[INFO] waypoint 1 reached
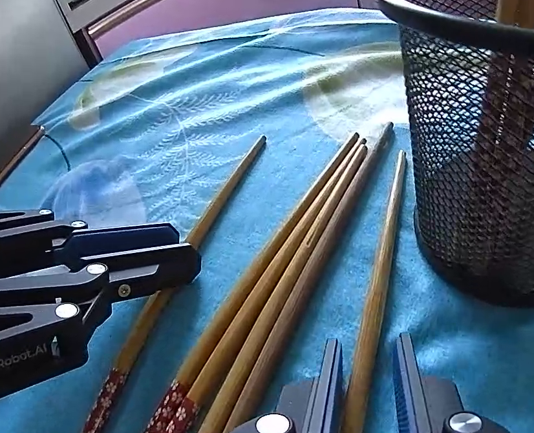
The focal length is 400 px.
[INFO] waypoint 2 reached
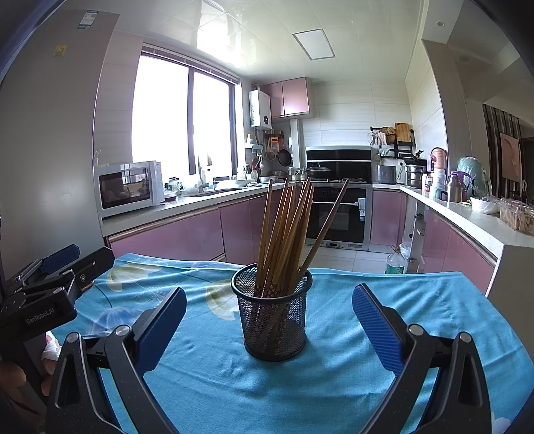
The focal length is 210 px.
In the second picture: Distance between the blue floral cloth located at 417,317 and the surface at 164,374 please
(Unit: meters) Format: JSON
{"answer_m": 0.356}
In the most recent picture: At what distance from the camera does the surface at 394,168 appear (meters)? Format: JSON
{"answer_m": 1.918}
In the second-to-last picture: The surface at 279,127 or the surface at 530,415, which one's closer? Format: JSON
{"answer": "surface at 530,415"}
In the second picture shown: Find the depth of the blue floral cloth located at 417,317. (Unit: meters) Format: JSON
{"answer_m": 0.229}
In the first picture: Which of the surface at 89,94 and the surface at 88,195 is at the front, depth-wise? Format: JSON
{"answer": "surface at 88,195"}
